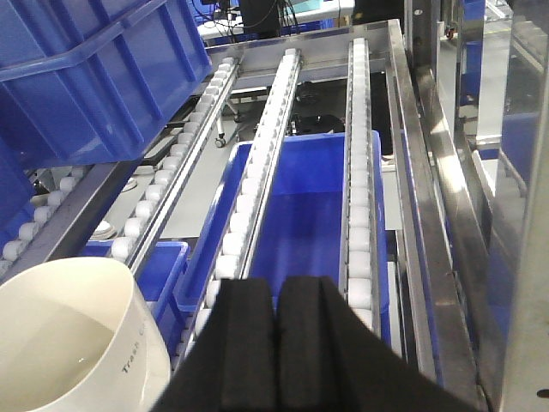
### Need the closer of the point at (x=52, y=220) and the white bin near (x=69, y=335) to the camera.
white bin near (x=69, y=335)

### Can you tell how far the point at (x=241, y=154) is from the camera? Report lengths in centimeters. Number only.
103.6

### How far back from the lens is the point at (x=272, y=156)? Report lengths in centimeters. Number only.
65.4

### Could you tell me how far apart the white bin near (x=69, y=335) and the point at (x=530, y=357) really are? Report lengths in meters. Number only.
0.376

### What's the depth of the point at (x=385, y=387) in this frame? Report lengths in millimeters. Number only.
69

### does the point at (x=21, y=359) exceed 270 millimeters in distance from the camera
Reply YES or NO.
YES

